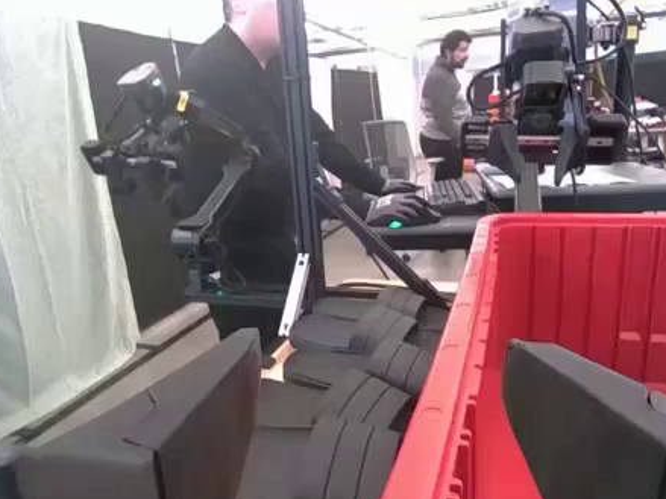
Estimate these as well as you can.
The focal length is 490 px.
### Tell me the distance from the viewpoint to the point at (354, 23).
465.5 centimeters.

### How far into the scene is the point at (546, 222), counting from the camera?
57.1 centimeters.

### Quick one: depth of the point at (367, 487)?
37.0 centimeters.

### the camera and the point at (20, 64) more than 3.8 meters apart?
Nope.

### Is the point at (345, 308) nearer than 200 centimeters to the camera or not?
Yep.

